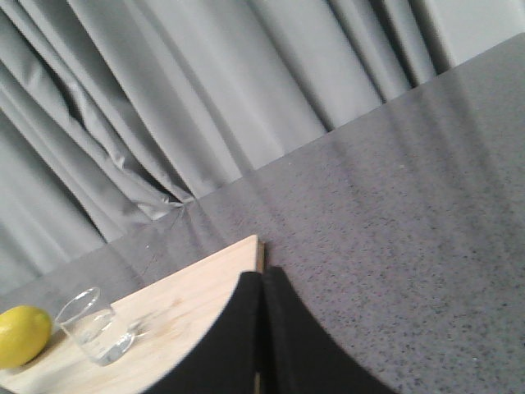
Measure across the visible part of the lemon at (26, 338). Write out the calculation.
Real size ≈ 6.4 cm
Opposite edges: (26, 305), (26, 362)
Size in the image = 362 - 305 = 57 px
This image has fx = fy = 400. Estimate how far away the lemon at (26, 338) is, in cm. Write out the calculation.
Distance from the camera = focal length · real size / size in the image = 400 · 6.4 / 57 = 44.9 cm
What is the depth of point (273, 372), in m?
0.077
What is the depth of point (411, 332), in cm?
26.4
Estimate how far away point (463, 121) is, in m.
0.492
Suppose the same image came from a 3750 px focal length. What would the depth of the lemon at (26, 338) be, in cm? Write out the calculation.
Distance from the camera = focal length · real size / size in the image = 3750 · 6.4 / 57 = 421.1 cm
